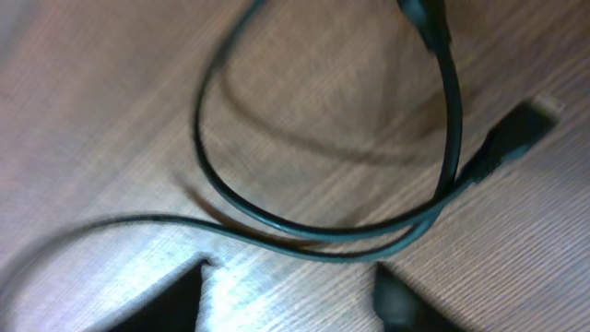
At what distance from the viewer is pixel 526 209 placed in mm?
143

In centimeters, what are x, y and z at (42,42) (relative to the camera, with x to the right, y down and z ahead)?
(-17.4, -8.5, 20.6)

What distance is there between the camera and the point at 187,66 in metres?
0.18

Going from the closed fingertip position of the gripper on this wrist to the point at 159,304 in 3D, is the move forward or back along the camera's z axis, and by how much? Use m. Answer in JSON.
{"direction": "back", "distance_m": 0.029}

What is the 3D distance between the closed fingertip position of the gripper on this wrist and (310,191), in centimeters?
7.7

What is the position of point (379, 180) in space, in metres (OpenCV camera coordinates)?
(0.046, 0.008, 0.159)

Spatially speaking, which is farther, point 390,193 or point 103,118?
point 103,118

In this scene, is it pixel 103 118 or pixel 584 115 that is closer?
pixel 584 115

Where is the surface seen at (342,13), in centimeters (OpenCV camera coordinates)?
(2.6, -8.0, 15.6)

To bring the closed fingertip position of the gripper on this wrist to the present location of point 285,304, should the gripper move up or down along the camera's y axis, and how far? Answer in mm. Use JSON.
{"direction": "down", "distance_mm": 49}

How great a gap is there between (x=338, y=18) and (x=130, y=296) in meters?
0.22

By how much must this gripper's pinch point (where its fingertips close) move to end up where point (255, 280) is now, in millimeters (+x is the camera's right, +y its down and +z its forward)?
(-22, 35, 87)

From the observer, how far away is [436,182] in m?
0.15

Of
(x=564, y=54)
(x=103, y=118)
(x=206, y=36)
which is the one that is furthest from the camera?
(x=103, y=118)

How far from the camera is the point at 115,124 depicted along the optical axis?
197mm

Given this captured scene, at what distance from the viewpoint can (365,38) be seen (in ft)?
0.51

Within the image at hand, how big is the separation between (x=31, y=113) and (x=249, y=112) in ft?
0.55

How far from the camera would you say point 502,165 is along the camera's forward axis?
144mm

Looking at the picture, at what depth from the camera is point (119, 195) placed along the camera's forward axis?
0.20 m

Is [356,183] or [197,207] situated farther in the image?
[197,207]

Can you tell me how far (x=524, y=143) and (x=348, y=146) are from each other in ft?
0.27

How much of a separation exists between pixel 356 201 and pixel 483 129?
0.235ft

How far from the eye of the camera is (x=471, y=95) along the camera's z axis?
0.474 ft

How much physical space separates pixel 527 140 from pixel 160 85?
202mm

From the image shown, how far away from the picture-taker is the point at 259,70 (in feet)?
0.56

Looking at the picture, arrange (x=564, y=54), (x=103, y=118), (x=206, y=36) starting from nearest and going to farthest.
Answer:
(x=564, y=54)
(x=206, y=36)
(x=103, y=118)

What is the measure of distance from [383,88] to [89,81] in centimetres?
18.9
